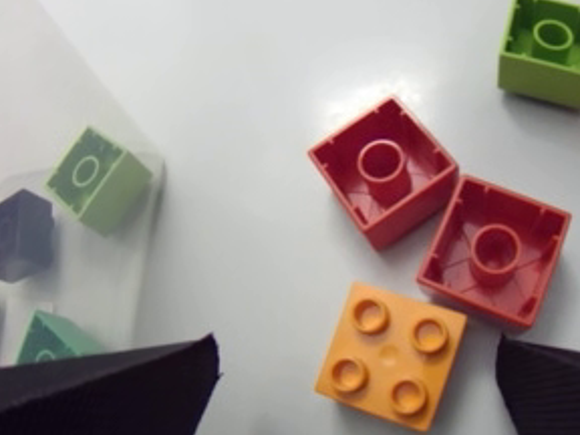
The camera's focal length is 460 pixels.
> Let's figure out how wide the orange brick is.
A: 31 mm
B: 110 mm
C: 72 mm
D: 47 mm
A
